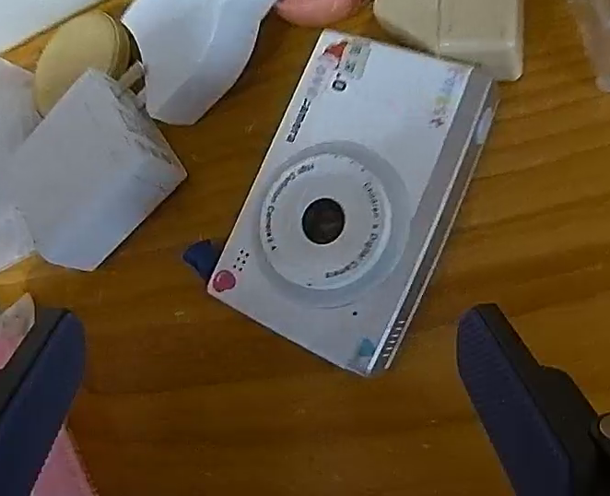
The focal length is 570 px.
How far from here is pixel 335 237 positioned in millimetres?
153

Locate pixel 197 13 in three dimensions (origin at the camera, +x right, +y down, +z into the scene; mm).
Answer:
(-35, -77, 175)

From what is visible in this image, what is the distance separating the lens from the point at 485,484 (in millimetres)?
147

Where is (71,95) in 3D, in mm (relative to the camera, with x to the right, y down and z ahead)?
(-88, -56, 195)

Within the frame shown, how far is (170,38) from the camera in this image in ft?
0.60

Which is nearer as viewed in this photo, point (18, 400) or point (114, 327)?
point (18, 400)

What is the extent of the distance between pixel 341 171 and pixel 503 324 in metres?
0.07

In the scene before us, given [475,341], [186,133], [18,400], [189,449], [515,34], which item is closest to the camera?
[18,400]

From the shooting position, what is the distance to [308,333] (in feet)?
0.51

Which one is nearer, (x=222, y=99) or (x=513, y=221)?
(x=513, y=221)

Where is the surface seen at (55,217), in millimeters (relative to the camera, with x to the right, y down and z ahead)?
(-87, -9, 187)

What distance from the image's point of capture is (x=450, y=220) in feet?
0.52

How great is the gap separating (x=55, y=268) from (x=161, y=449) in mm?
90

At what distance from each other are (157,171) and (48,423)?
0.11m

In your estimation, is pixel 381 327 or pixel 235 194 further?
pixel 235 194

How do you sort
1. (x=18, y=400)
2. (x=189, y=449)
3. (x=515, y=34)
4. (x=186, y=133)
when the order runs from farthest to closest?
(x=186, y=133), (x=189, y=449), (x=515, y=34), (x=18, y=400)

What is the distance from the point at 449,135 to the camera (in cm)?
14.6

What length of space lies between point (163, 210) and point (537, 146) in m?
0.13

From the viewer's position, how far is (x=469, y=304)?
0.16 meters

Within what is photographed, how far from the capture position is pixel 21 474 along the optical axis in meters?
0.08

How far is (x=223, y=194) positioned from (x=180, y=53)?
51 mm

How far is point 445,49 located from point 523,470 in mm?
111

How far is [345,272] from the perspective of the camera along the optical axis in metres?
0.15
